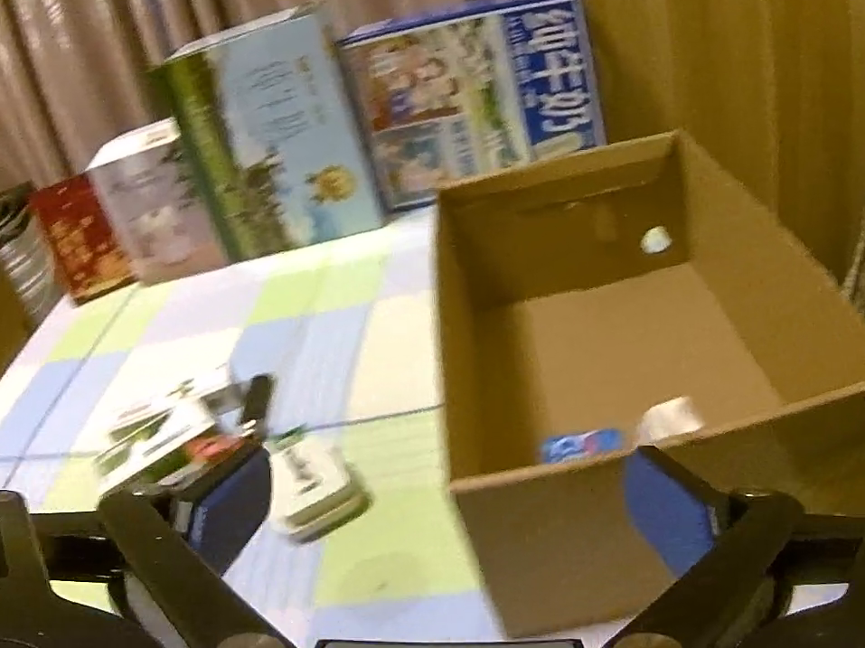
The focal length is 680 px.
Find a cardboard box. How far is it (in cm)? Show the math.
Position in the image: (483, 86)
Edge pixels: (363, 124), (591, 55)
Size in the image = sqrt((591 - 363)^2 + (124 - 55)^2) = 238 px
Physical size ≈ 27.6 cm
Depth = focal length * physical size / size in the image = 680 * 27.6 / 238 = 78.9 cm
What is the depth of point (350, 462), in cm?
49.4
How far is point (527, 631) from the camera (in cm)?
33.2
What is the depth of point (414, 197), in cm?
83.2
